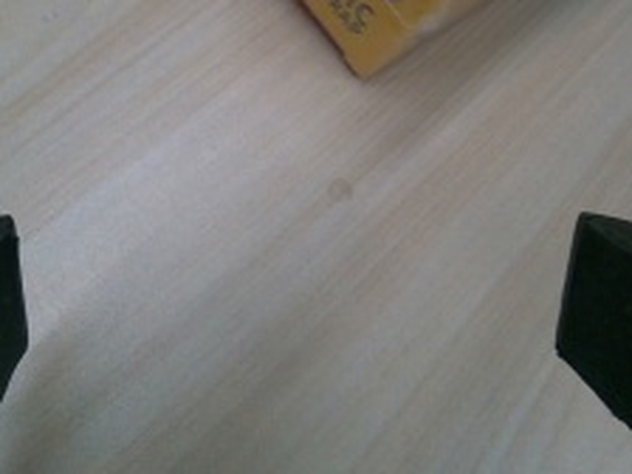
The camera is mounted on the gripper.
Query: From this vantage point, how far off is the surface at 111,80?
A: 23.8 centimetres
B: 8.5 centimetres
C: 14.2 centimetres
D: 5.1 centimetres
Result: C
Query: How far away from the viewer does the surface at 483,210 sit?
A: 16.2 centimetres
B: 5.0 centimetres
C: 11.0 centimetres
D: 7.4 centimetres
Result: A
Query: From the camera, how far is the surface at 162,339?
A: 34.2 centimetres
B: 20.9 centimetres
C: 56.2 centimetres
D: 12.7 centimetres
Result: D
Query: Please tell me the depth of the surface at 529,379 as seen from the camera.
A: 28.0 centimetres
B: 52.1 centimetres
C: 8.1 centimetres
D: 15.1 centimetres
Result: D
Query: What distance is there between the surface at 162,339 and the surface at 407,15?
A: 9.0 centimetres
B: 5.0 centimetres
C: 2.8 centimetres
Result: A
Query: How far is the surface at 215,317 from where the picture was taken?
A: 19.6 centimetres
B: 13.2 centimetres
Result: B
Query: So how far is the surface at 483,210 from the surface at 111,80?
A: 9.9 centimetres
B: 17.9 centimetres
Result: A
